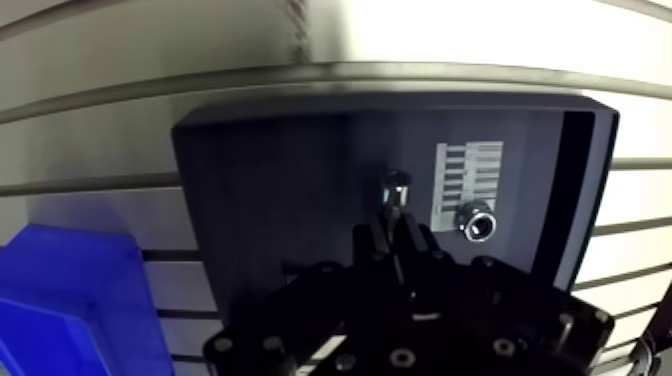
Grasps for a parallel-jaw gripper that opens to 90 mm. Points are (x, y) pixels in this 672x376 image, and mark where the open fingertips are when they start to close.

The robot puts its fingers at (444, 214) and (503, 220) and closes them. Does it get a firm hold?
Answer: Yes

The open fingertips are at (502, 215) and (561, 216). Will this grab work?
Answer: No

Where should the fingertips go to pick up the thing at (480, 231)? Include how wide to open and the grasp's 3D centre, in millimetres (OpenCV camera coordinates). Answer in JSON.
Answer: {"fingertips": [[442, 240], [507, 195]], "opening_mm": 43, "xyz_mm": [82, 14, 193]}

